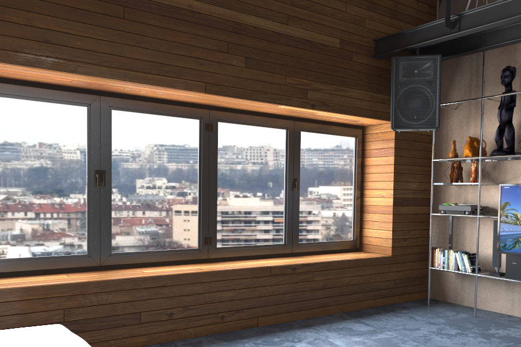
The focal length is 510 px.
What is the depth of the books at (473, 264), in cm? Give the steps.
Opposite edges: (468, 252), (473, 273)
True size ≈ 21.3 cm
Size in the image = √((473 - 468)² + (273 - 252)²) = 22 px
Distance from the camera = focal length × true size / size in the image = 510 × 21.3 / 22 = 493.8 cm
